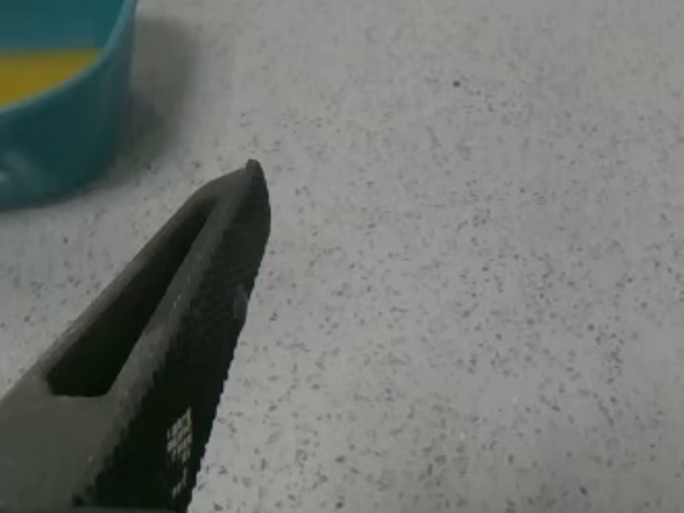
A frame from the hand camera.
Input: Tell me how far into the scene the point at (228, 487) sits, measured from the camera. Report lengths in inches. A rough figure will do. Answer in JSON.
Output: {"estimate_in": 11}
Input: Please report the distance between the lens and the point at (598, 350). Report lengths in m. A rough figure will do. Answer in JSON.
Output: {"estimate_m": 0.29}
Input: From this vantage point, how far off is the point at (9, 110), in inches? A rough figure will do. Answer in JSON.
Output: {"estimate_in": 13}
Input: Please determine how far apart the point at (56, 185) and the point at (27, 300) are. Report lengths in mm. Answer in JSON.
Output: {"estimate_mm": 72}
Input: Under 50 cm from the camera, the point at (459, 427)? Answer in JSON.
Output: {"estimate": true}
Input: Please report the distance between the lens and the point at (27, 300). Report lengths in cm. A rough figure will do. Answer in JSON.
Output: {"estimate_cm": 35}
